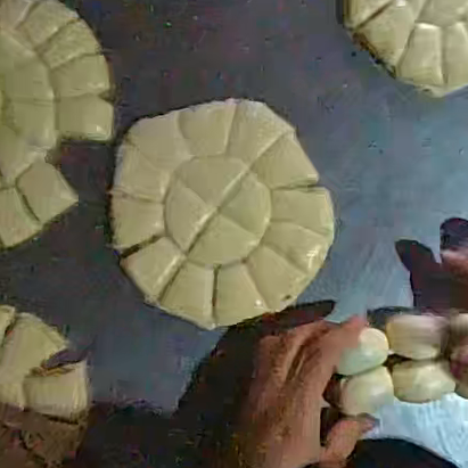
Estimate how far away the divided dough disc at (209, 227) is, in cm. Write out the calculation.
Edge pixels: (223, 100), (222, 327)
Actual span ~ 17.5 cm
Span in the image = sqrt((223 - 222)**2 + (327 - 100)**2) = 227 px
Focal length ~ 650 px
Distance = focal length * actual span / span in the image = 650 * 17.5 / 227 = 50.1 cm
